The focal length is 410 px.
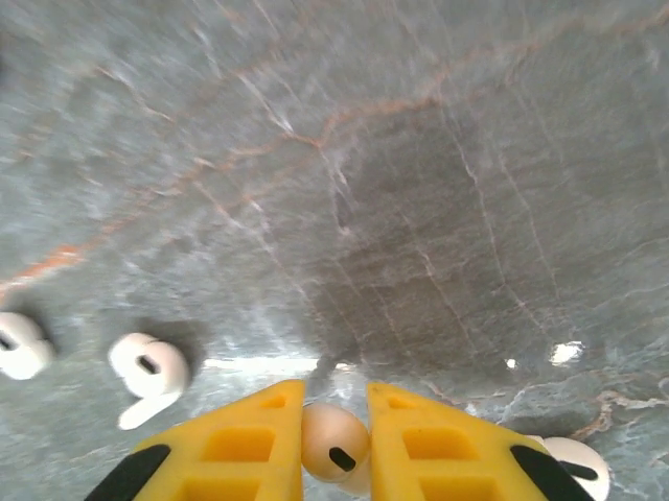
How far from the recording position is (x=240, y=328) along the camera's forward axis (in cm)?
11.8

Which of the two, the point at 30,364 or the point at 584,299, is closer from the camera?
the point at 584,299

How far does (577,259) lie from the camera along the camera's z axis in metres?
0.097

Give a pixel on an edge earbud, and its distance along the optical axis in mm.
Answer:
[19,348], 123 mm

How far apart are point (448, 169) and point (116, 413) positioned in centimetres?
12.8

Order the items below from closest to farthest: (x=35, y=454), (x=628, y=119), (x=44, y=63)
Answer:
(x=628, y=119)
(x=44, y=63)
(x=35, y=454)

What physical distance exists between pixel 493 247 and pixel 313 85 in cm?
6.0

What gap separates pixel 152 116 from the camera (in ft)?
0.359

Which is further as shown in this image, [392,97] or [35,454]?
[35,454]

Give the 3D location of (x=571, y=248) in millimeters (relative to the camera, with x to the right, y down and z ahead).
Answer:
(56, 0, 97)

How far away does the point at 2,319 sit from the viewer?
12.3cm

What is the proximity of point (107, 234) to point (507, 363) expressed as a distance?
118 millimetres

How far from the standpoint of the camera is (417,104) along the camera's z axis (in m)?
0.097

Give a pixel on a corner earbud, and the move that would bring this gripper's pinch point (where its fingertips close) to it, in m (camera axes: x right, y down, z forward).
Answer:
(577,459), offset (0.057, 0.016, 0.003)

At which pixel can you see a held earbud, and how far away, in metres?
(335, 436), 0.084 metres

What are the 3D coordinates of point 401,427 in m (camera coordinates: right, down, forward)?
(0.011, 0.031, 0.069)

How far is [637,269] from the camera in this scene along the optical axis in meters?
0.095

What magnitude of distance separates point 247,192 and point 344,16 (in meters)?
0.049

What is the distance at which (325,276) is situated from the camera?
0.110 metres

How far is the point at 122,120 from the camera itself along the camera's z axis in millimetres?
111

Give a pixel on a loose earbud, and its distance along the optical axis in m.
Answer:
[146,371], 0.111 m
